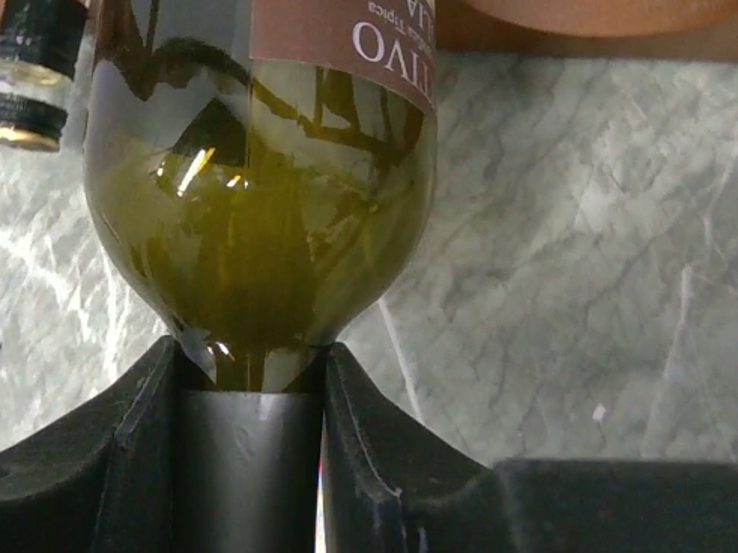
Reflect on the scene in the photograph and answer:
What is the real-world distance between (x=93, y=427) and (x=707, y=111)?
18.5 centimetres

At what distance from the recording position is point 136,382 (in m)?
0.110

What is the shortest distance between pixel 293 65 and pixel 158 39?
25 millimetres

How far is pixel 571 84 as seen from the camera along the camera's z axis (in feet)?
0.685

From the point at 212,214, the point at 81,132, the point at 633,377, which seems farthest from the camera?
the point at 81,132

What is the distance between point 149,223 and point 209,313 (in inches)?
0.77

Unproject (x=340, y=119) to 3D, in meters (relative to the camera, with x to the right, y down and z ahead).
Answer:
(-0.005, -0.028, 0.115)

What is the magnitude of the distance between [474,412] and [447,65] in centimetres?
11.3

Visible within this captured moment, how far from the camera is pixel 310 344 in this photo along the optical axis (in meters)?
0.125

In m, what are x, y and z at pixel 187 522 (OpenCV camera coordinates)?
(-0.033, 0.044, 0.114)

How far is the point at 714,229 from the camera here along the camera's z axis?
7.55 inches

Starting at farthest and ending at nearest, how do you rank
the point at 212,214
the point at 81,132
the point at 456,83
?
the point at 81,132 > the point at 456,83 > the point at 212,214

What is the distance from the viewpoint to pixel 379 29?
0.396 ft

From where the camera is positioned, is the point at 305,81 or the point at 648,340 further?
the point at 648,340

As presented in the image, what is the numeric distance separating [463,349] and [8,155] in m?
0.214

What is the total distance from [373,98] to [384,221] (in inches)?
0.88

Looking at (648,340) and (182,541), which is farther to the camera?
(648,340)

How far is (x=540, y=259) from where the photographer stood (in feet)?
0.666

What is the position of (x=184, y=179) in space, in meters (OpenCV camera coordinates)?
(-0.032, -0.017, 0.110)

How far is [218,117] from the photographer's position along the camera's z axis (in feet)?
0.358

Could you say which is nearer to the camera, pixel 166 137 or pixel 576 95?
pixel 166 137

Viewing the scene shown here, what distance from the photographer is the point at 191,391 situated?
0.388 ft

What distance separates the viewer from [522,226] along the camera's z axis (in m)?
0.206
